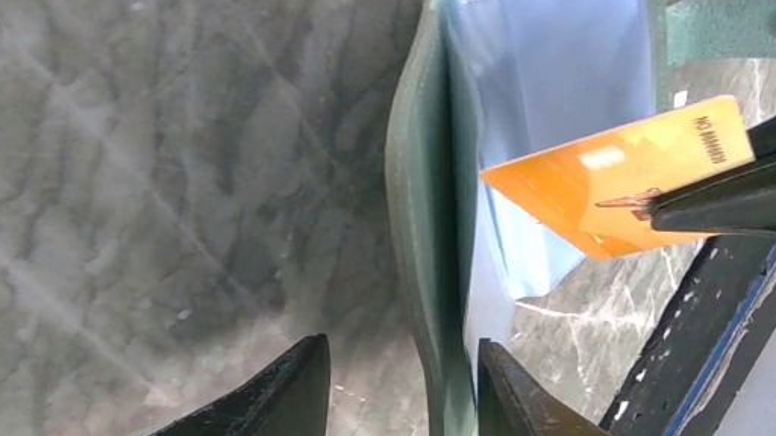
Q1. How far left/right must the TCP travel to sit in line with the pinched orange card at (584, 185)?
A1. Estimate: 0.042 m to the right.

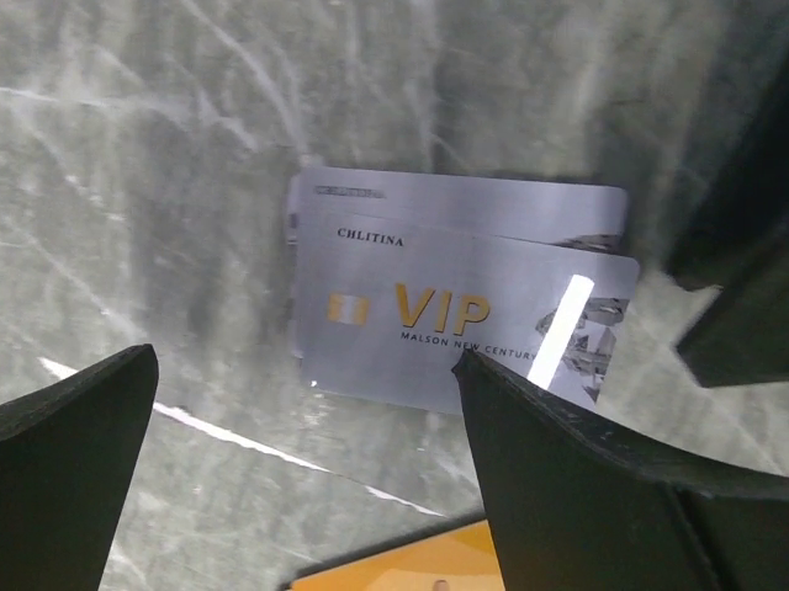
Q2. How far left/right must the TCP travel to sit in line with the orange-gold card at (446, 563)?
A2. Estimate: 0.046 m to the right.

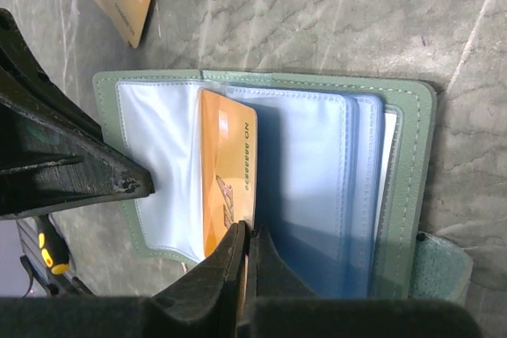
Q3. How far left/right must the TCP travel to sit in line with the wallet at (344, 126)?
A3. Estimate: 0.029 m to the right.

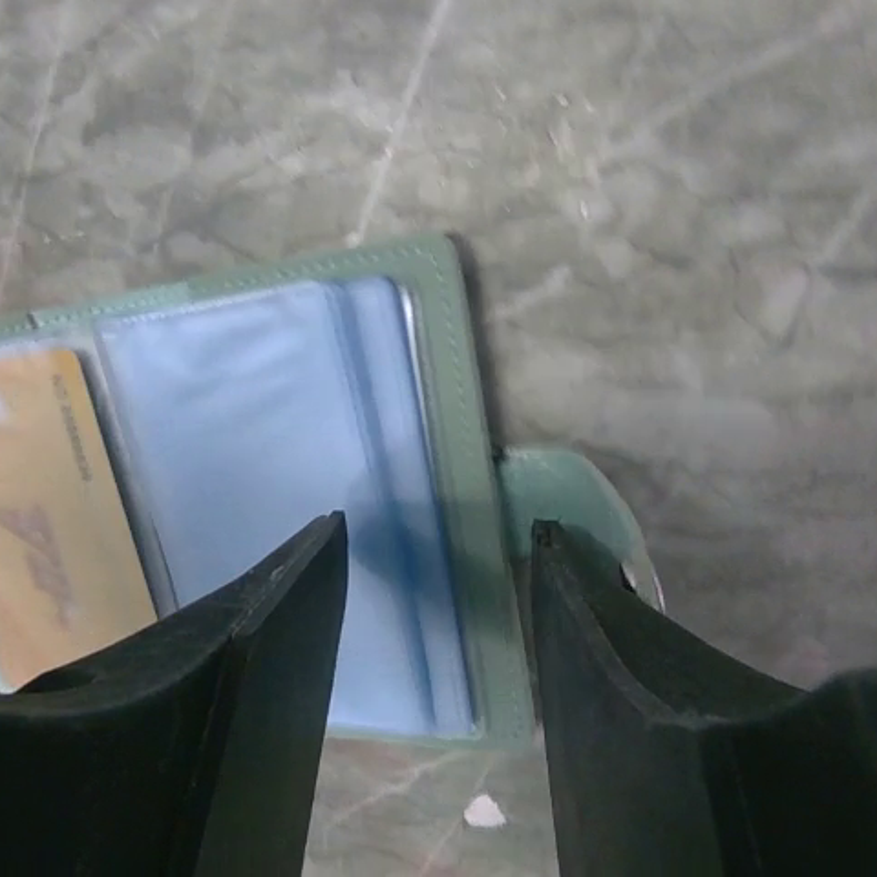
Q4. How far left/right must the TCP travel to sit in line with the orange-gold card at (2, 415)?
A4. Estimate: 0.102 m to the left.

